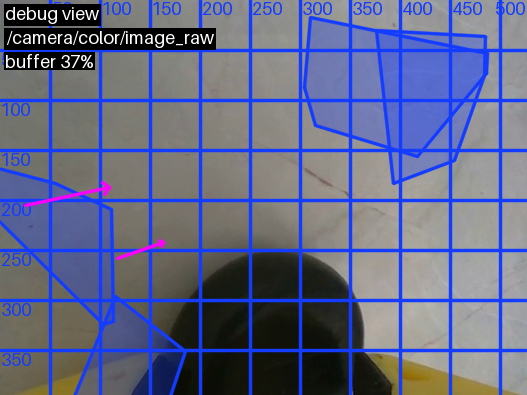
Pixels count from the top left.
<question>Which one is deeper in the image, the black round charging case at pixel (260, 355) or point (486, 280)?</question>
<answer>point (486, 280)</answer>
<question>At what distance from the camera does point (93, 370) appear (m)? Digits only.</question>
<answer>0.075</answer>
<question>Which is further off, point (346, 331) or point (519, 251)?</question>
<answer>point (519, 251)</answer>
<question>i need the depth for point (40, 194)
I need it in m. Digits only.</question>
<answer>0.076</answer>
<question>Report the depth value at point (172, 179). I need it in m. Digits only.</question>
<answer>0.088</answer>
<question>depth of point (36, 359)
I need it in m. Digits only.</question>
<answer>0.078</answer>
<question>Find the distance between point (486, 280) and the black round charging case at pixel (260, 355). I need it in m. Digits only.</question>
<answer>0.113</answer>
